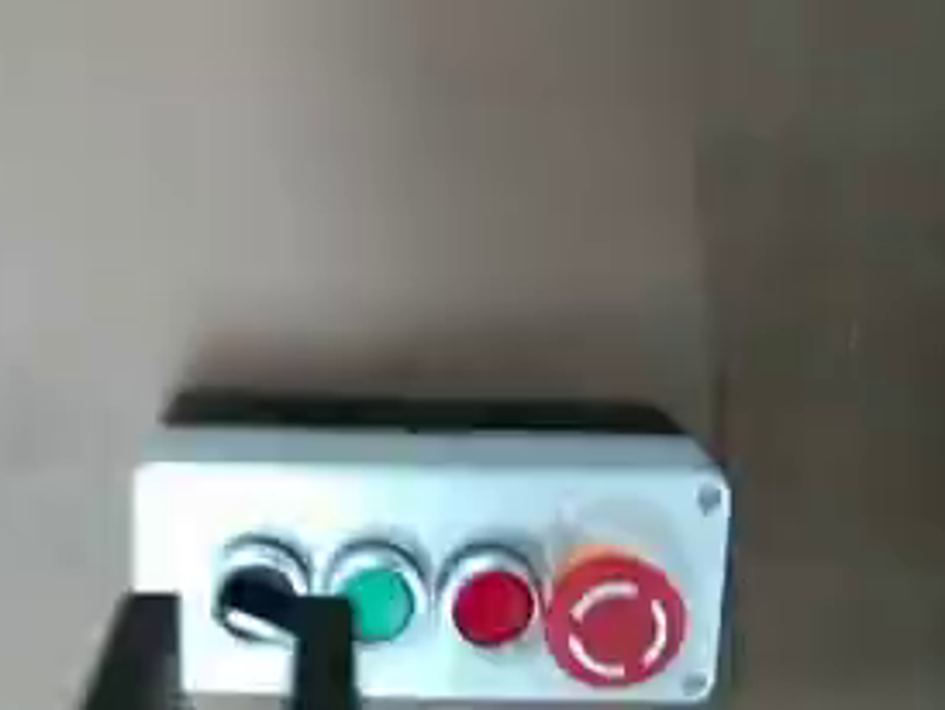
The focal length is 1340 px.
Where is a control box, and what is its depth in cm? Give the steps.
Location: (519, 549)
Opposite edges: (134, 542), (727, 557)
Size in pixels = √((727 - 134)² + (557 - 542)²) = 593 px
True size ≈ 17.0 cm
Depth = focal length · true size / size in pixels = 1340 · 17.0 / 593 = 38.4 cm
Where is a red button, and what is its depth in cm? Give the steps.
Location: (619, 618)
Opposite edges: (550, 622), (684, 622)
Size in pixels = 684 - 550 = 134 px
True size ≈ 3.7 cm
Depth = focal length · true size / size in pixels = 1340 · 3.7 / 134 = 37.0 cm
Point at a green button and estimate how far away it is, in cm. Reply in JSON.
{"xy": [381, 594], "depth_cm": 37.7}
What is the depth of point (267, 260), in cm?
43.7
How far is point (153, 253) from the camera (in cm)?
43.7
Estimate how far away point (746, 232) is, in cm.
43.4
